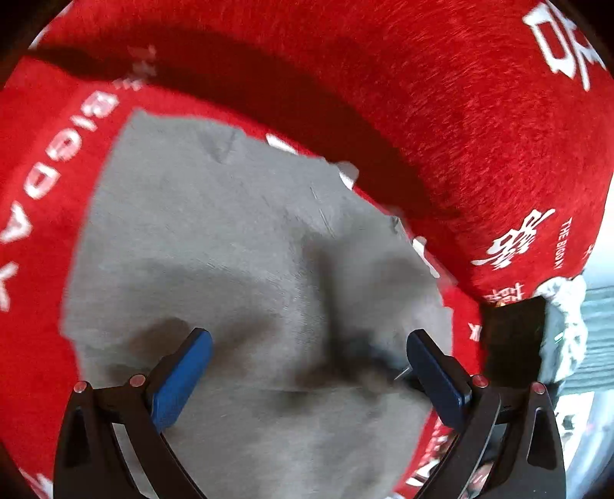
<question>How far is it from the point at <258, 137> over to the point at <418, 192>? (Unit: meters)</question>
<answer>0.181</answer>
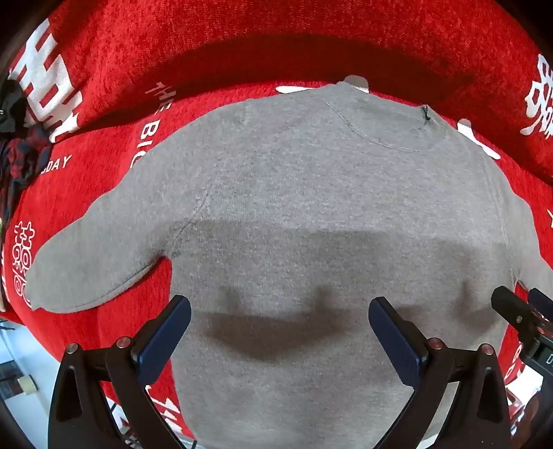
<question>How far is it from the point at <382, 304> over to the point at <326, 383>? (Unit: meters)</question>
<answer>0.099</answer>
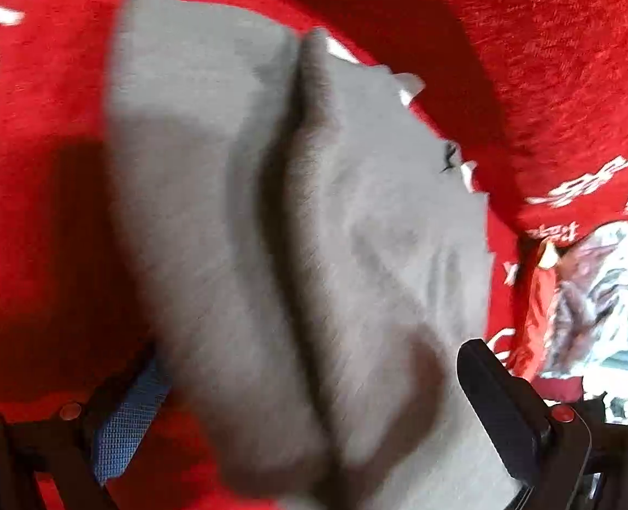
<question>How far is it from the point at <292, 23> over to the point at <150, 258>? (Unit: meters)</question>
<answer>0.172</answer>
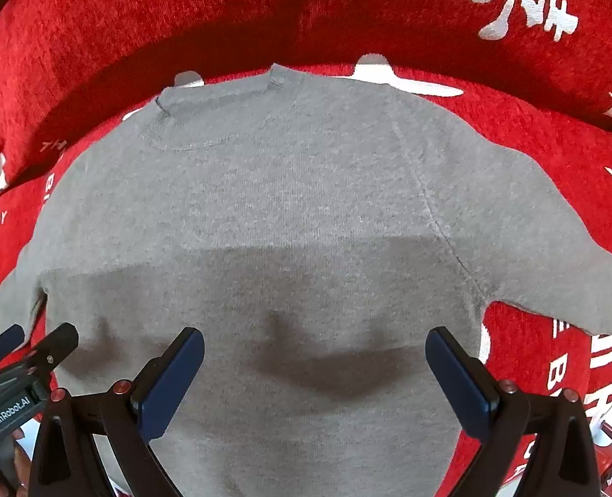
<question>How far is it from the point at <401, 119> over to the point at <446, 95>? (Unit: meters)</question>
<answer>0.082</answer>
